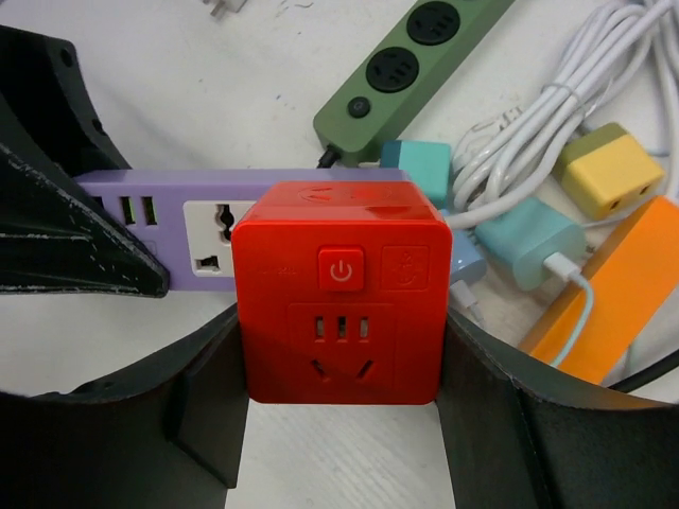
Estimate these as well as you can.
Work out how far the point at (457, 202) is from the camera's viewpoint. Use mm.
=> 256 mm
The point at (489, 143) vs the point at (619, 258), which is nearer the lens?
=> the point at (619, 258)
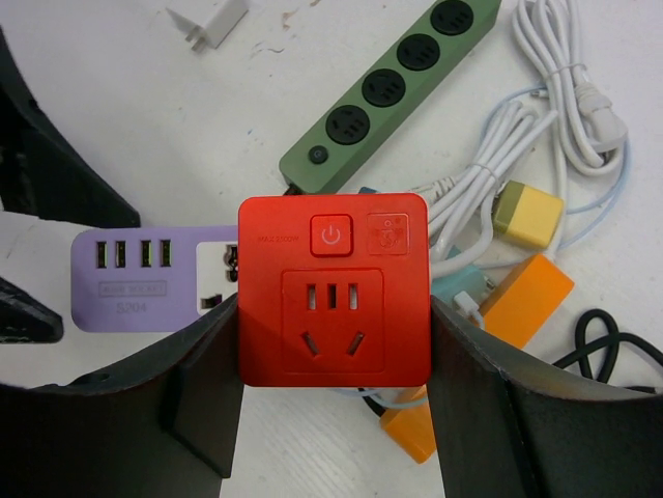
Work out how far the point at (457, 144) is from the camera's viewpoint. Use mm.
=> 350 mm
The point at (102, 162) vs the point at (502, 170), which is nearer the lens?
=> the point at (502, 170)
